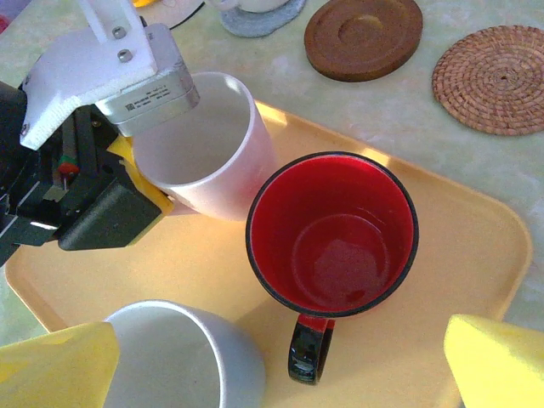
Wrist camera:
which farther the pale grey cup at (171, 358) vs the brown wooden coaster at (365, 36) ... The brown wooden coaster.
d_depth(the woven coaster at (497, 78), the tray at (476, 256)) ... 42 millimetres.
distance from camera to the red mug at (331, 230) ... 249 millimetres.
front-most of point (87, 89), point (381, 82) ... Point (87, 89).
more distant of point (29, 328) / point (348, 376) ... Point (29, 328).
deeper of point (127, 288) and point (516, 143) ... Point (127, 288).
